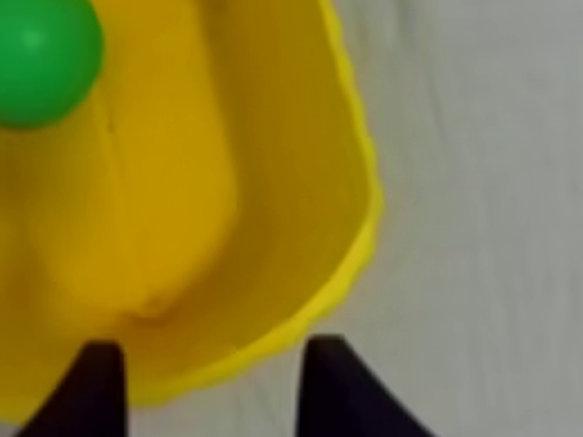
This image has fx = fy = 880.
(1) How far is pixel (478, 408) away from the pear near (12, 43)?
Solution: It comes to 26.0 cm.
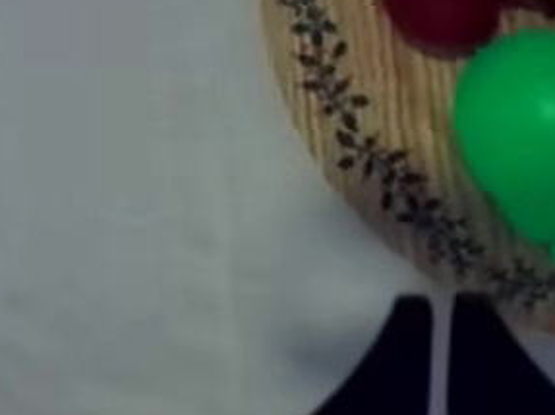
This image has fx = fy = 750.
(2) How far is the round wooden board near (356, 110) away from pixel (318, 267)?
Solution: It comes to 8.0 cm.
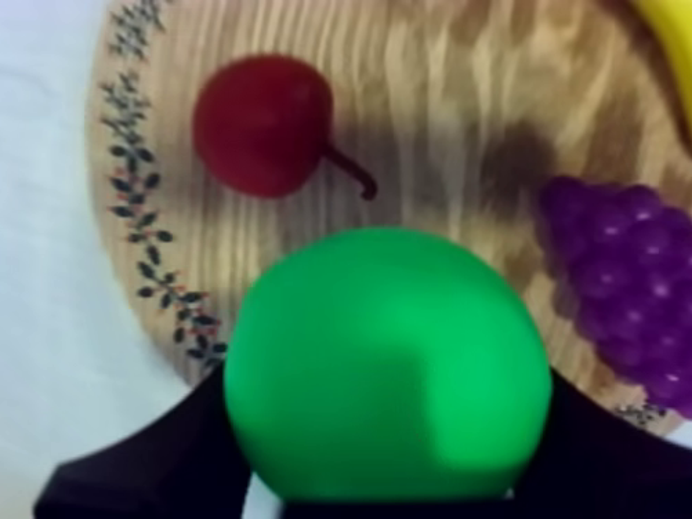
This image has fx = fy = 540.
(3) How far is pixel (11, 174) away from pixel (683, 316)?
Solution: It comes to 30.5 cm.
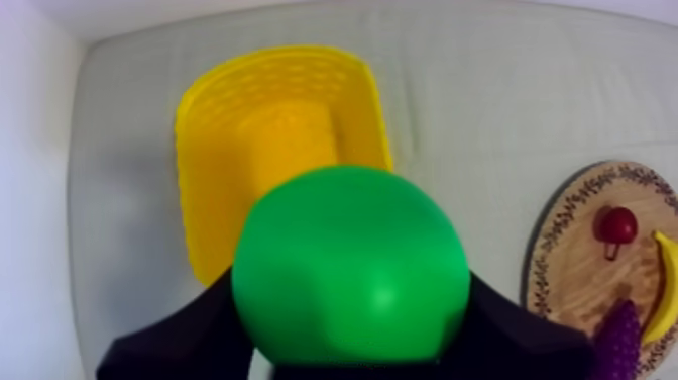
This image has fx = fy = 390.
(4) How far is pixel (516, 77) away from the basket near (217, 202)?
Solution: It comes to 40.2 cm.
